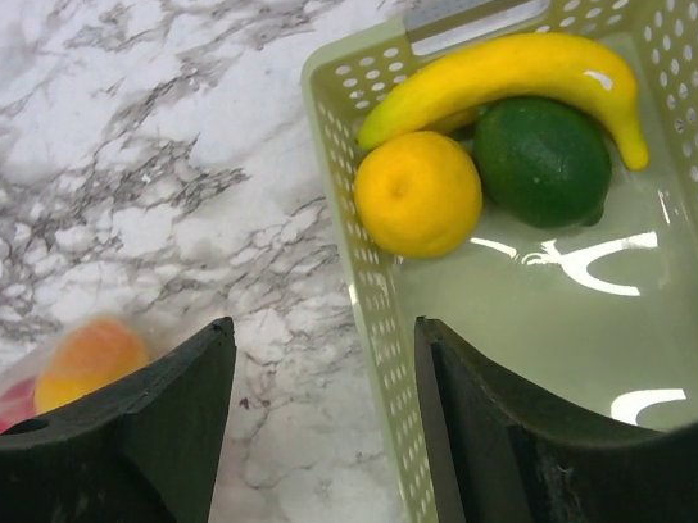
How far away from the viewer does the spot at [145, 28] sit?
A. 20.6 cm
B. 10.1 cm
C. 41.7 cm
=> C. 41.7 cm
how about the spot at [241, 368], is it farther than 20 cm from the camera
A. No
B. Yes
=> B. Yes
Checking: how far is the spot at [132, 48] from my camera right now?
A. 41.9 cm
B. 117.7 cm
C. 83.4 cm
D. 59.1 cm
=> A. 41.9 cm
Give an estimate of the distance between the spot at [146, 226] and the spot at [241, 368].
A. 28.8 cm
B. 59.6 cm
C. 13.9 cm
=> C. 13.9 cm
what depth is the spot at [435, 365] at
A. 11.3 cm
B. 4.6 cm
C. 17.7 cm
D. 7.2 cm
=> A. 11.3 cm
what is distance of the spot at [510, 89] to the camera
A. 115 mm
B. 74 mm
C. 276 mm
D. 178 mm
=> C. 276 mm
